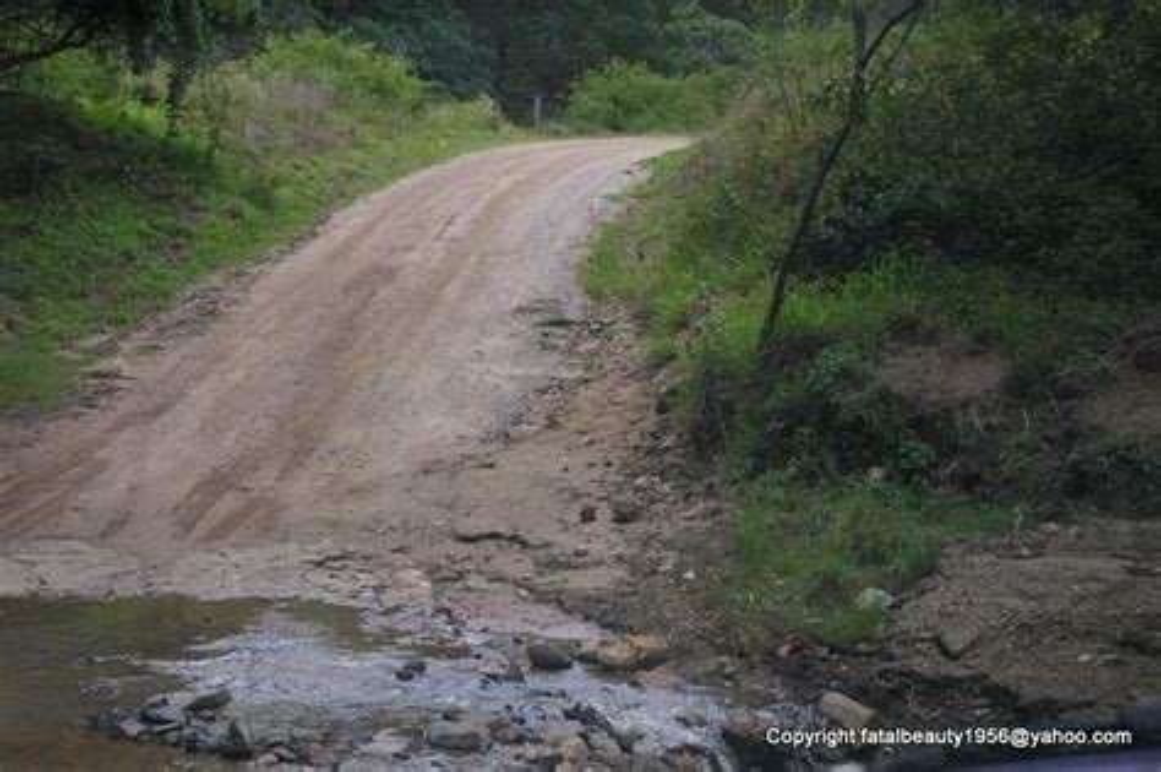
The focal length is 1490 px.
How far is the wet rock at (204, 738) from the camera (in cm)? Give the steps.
Edges: (181, 736), (225, 736)
Physical size ≈ 19.6 cm
Size in the image = 225 − 181 = 44 px
Distance from the camera = focal length × physical size / size in the image = 1490 × 19.6 / 44 = 663.7 cm
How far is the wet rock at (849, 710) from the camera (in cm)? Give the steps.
Edges: (819, 698), (870, 724)
Physical size ≈ 27.5 cm
Size in the image = √((870 − 819)² + (724 − 698)²) = 57 px
Distance from the camera = focal length × physical size / size in the image = 1490 × 27.5 / 57 = 718.9 cm
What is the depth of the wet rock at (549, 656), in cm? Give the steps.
Edges: (527, 657), (572, 657)
Physical size ≈ 23.4 cm
Size in the image = 572 − 527 = 45 px
Distance from the camera = focal length × physical size / size in the image = 1490 × 23.4 / 45 = 774.8 cm
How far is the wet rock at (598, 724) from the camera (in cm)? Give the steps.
Edges: (564, 709), (633, 749)
Physical size ≈ 36.8 cm
Size in the image = √((633 − 564)² + (749 − 709)²) = 80 px
Distance from the camera = focal length × physical size / size in the image = 1490 × 36.8 / 80 = 685.4 cm
